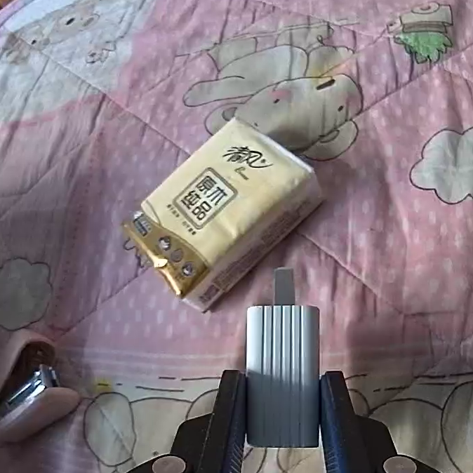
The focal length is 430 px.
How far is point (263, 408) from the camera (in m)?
0.118
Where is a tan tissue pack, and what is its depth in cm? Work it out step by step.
Pixel: (242, 191)
Opposite edges: (157, 271), (286, 150)
Apparent size = sqrt((286 - 157)**2 + (271 - 150)**2) = 177 px
Physical size ~ 7.3 cm
Depth = focal length * physical size / apparent size = 430 * 7.3 / 177 = 17.7 cm
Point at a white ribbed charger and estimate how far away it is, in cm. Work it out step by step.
Pixel: (281, 344)
Opposite edges: (246, 357), (318, 357)
Apparent size = 318 - 246 = 72 px
Physical size ~ 2.0 cm
Depth = focal length * physical size / apparent size = 430 * 2.0 / 72 = 11.9 cm
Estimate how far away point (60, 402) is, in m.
0.179
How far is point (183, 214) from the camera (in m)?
0.179
